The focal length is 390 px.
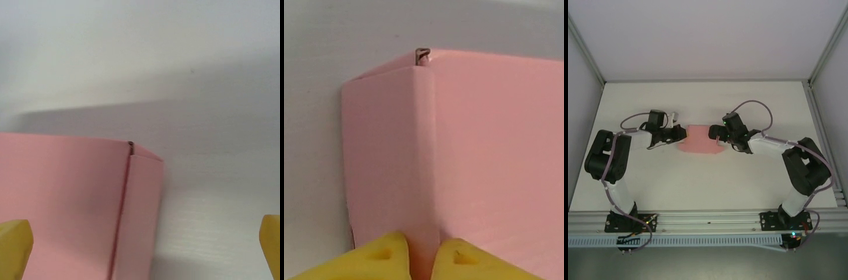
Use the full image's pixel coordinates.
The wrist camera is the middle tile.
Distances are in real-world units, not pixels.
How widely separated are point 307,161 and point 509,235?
6.0cm

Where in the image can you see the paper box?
(538, 173)

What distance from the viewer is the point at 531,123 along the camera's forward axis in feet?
0.386

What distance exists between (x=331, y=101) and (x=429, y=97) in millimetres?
38

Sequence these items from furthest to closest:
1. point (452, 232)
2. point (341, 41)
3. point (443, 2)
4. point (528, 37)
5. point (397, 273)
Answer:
point (528, 37) → point (443, 2) → point (341, 41) → point (452, 232) → point (397, 273)

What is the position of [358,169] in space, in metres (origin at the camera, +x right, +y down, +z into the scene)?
(-0.019, 0.008, 0.112)

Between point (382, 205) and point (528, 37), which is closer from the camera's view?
point (382, 205)

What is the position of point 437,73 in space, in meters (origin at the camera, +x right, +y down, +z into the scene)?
(0.003, -0.017, 0.096)

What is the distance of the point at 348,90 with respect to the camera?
114 millimetres

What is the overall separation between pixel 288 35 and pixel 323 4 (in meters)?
0.016

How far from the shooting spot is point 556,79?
126 millimetres

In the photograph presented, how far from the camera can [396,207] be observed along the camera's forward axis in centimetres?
9.9

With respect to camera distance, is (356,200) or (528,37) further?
(528,37)

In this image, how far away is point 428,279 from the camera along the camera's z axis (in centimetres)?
7.2

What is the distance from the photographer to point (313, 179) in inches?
4.43

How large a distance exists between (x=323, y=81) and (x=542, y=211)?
76 millimetres

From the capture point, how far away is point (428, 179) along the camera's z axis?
9.1 centimetres

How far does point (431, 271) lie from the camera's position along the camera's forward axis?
7.5cm
